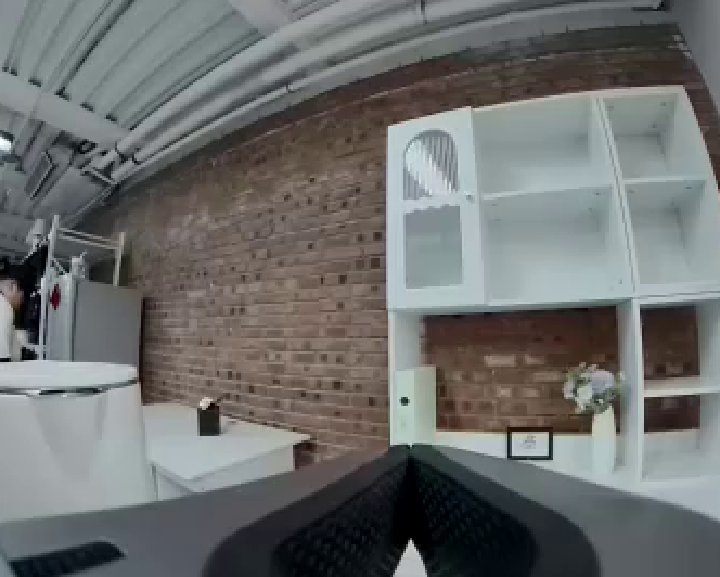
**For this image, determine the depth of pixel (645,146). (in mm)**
About 884 millimeters

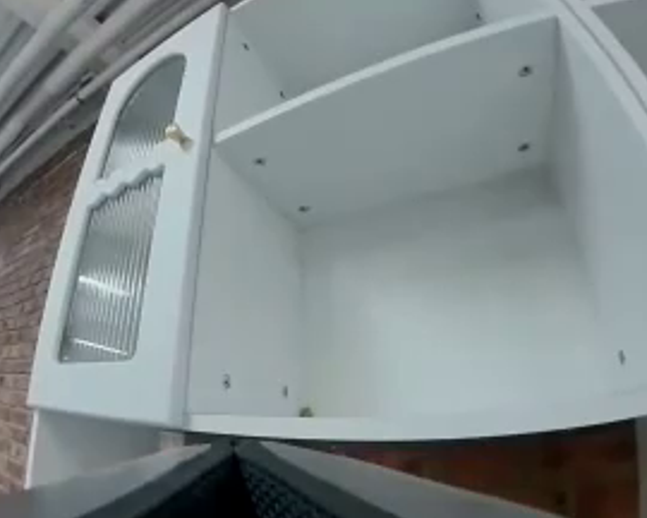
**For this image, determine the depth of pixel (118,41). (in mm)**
About 1165 millimeters

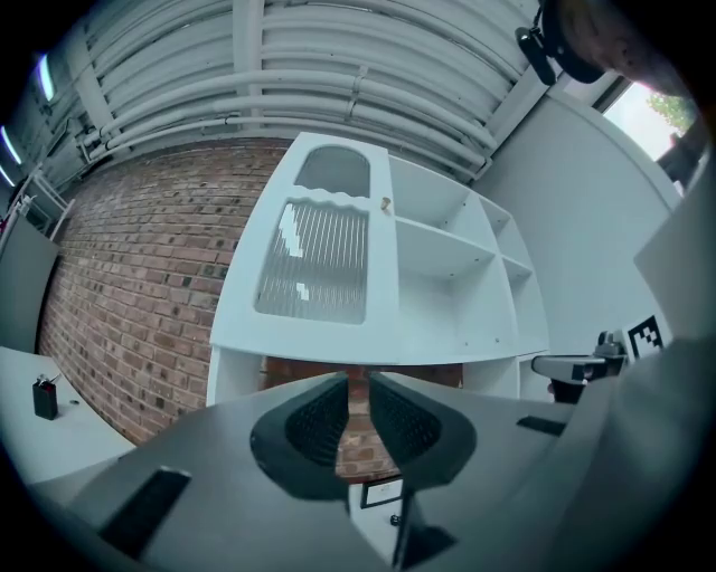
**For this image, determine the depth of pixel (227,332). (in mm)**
About 216 millimeters

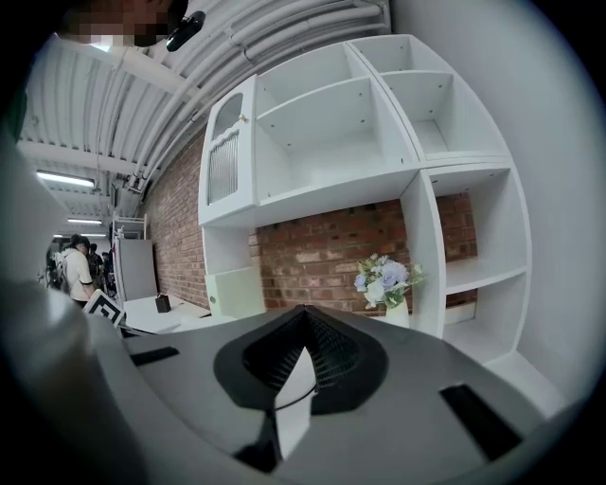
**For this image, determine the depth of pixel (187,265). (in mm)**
About 1120 millimeters

